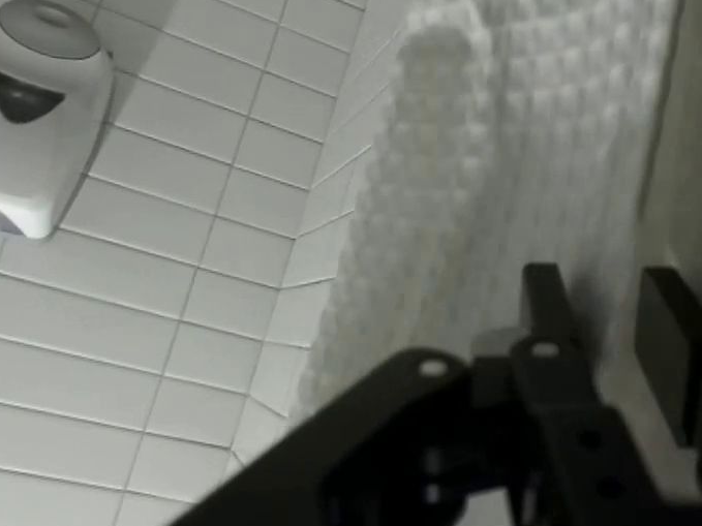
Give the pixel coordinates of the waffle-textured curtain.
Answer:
[573,60]

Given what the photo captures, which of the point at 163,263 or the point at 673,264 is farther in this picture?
the point at 163,263

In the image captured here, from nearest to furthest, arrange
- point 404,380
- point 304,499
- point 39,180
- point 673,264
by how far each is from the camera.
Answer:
point 304,499 < point 404,380 < point 673,264 < point 39,180

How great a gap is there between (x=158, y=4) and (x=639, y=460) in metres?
1.14

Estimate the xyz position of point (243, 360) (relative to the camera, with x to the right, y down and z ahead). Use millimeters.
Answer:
(-148, 138, 1122)

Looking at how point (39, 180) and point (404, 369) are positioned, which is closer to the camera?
point (404, 369)

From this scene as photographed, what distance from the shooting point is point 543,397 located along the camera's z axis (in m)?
0.11

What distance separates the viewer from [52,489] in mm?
1061

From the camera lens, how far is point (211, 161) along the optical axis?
1118 mm

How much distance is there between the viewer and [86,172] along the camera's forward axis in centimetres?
107.9

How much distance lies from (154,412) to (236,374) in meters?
0.12

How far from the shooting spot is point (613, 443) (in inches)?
3.61

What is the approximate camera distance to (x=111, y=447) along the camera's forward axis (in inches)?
42.44

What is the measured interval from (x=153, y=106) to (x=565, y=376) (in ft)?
3.48

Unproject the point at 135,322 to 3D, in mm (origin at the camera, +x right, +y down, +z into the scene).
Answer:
(-285, 80, 1087)

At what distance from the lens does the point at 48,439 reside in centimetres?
106.0

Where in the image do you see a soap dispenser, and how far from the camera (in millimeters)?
(26, 118), 985 millimeters

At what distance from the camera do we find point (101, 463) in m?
1.07

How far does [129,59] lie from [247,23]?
17.2 cm
